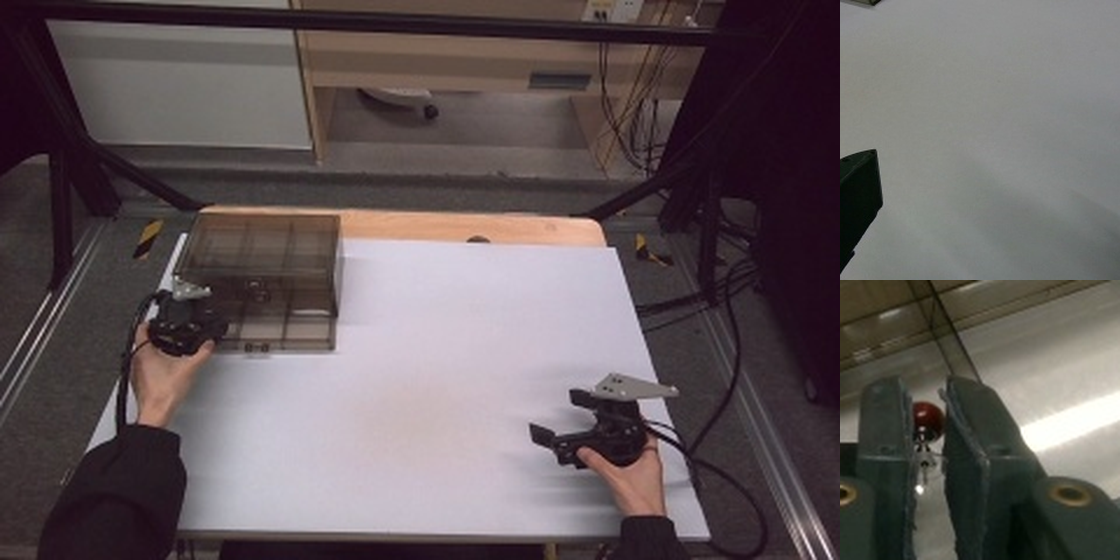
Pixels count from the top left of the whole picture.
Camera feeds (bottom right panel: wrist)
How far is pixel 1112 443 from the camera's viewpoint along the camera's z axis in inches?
5.68

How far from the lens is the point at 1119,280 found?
0.166 m

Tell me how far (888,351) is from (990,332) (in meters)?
0.031

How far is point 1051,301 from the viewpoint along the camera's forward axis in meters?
0.159

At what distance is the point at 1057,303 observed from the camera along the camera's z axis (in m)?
0.159

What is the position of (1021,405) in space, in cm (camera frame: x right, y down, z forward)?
(1.1, -0.4, 14.4)

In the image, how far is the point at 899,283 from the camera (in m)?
0.152

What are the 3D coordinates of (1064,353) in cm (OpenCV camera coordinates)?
(2.4, -2.0, 15.3)

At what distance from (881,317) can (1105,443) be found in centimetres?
7.3

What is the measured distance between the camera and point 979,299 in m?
0.155

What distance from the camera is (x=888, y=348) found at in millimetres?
144

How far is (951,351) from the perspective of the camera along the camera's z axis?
0.148m

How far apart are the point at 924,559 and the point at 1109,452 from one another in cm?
5.8

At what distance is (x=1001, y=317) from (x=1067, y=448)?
0.044 m

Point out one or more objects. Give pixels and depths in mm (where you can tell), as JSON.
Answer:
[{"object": "small red bead", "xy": [927, 416]}, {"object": "box", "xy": [1098, 378], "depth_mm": 151}]
